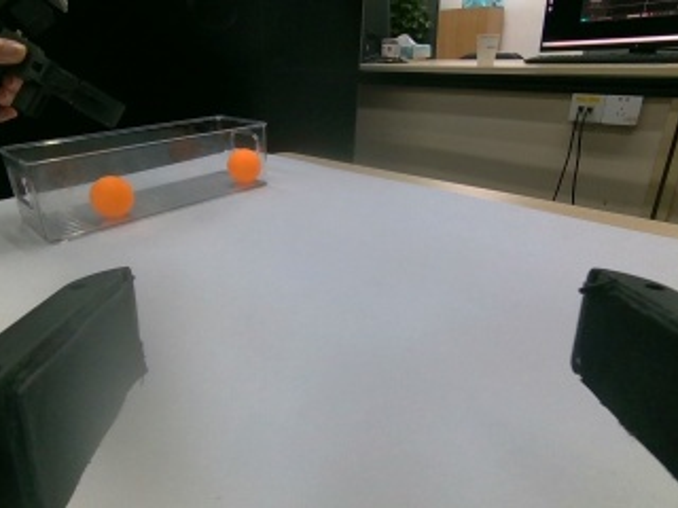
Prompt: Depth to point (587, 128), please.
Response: 140.9 centimetres

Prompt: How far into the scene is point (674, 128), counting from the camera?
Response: 128.0 centimetres

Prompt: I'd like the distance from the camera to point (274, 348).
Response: 25.5 centimetres

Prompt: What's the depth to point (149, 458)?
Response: 18.6 centimetres

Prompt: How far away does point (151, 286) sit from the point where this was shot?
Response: 32.1 centimetres

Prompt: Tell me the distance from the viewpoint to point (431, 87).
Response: 168.3 centimetres

